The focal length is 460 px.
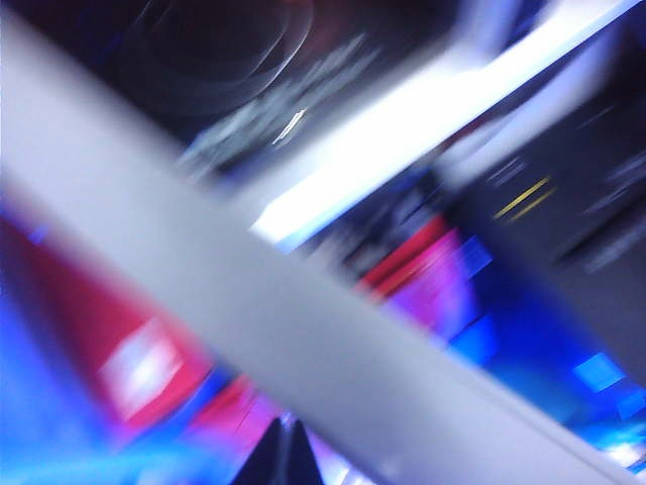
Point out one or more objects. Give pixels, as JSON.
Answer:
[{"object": "wide grey band", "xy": [304, 333]}]

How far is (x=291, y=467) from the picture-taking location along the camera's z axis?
0.080 metres
